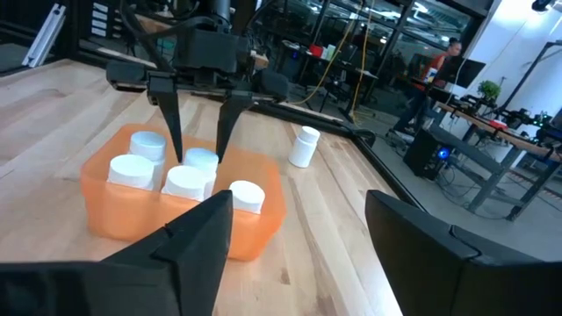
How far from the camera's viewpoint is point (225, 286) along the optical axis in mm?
262

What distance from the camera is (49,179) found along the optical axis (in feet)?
0.999

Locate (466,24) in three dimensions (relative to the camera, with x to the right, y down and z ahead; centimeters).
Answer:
(273.0, -192.9, 410.3)

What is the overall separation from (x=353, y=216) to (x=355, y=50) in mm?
4027

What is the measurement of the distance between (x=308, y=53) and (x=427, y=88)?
1584 millimetres

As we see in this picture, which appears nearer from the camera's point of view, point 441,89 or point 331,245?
point 331,245

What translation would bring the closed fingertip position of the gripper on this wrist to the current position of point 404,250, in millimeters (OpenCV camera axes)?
(25, 8, -28)

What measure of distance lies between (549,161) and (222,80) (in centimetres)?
401.7

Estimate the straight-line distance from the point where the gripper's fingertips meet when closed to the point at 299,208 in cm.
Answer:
31.4

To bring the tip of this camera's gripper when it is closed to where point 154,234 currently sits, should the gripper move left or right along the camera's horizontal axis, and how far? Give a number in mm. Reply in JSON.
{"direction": "left", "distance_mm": 41}

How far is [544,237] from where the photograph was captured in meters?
2.856

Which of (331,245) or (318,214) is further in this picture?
(318,214)

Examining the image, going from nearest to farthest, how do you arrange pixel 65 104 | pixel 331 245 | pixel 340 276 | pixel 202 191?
pixel 202 191 → pixel 340 276 → pixel 331 245 → pixel 65 104

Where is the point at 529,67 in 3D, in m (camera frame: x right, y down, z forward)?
(3.302, -1.187, 3.729)

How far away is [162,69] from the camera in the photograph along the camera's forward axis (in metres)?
0.273

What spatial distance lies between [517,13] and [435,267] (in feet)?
17.381

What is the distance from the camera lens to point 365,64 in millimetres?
4135

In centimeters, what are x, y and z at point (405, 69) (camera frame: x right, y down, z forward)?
(186.2, -128.4, 417.8)

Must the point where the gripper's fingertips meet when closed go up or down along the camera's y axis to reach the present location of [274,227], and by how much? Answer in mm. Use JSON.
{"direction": "down", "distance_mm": 47}

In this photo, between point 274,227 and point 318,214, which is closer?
point 274,227

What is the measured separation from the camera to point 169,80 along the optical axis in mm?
271

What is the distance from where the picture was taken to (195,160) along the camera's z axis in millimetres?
287

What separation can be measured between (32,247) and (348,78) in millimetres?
4208

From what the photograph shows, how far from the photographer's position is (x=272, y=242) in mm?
334

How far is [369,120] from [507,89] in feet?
6.039

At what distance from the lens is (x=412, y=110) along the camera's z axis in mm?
3774

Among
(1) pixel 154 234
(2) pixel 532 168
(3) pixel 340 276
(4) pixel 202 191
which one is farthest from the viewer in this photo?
(2) pixel 532 168
